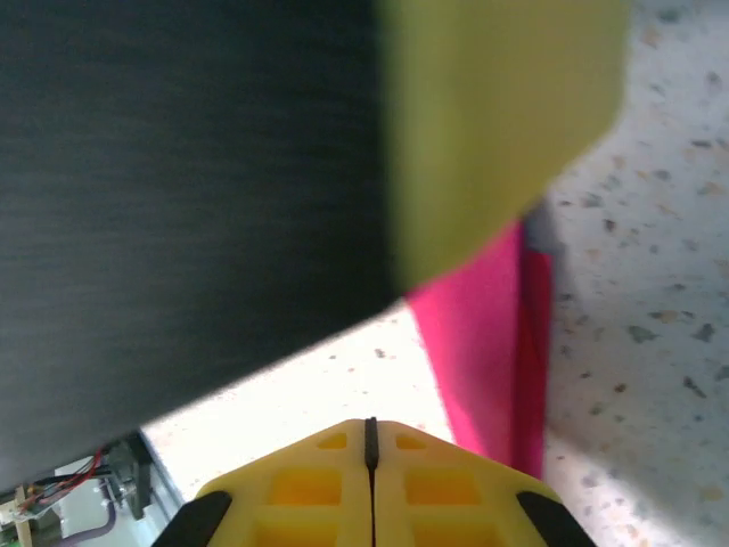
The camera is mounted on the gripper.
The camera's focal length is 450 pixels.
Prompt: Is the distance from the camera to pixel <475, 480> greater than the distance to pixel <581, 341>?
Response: nope

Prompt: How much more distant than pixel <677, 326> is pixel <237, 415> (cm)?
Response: roughly 13.3 centimeters

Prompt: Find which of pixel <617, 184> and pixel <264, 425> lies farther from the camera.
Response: pixel <264, 425>

